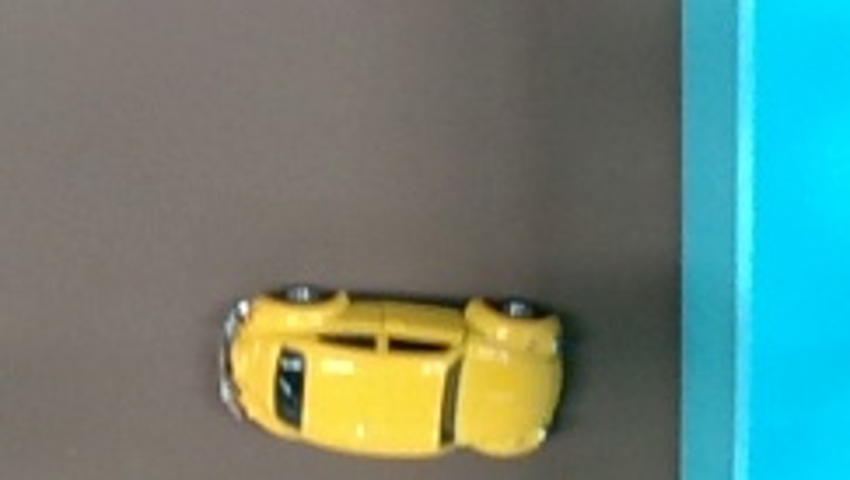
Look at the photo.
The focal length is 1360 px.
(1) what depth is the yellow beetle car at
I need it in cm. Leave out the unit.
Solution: 41.0
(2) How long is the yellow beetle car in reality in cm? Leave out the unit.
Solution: 10.8
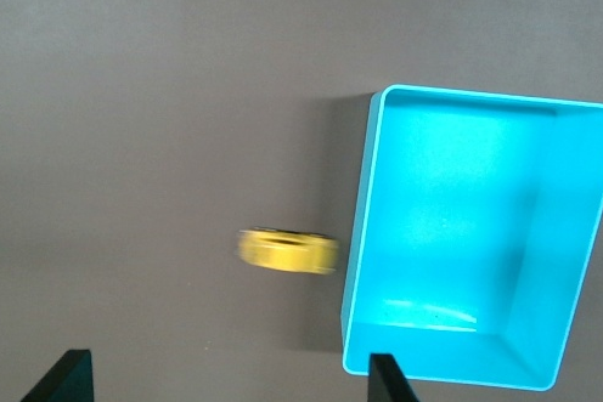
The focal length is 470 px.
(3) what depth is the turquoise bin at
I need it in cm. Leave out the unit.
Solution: 57.3
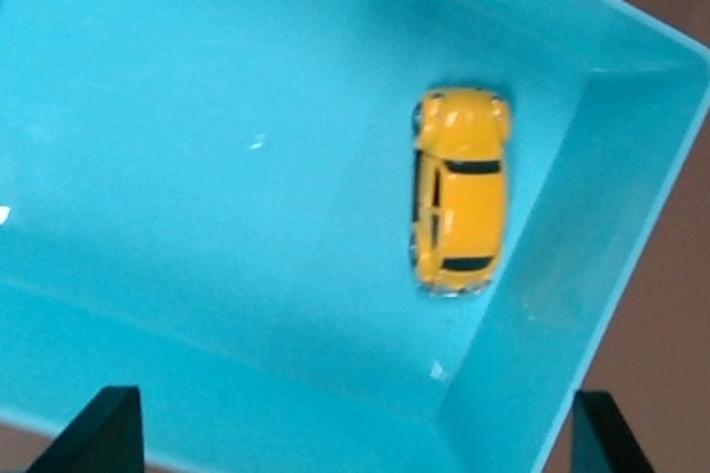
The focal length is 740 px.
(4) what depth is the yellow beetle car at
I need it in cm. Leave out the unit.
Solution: 36.6
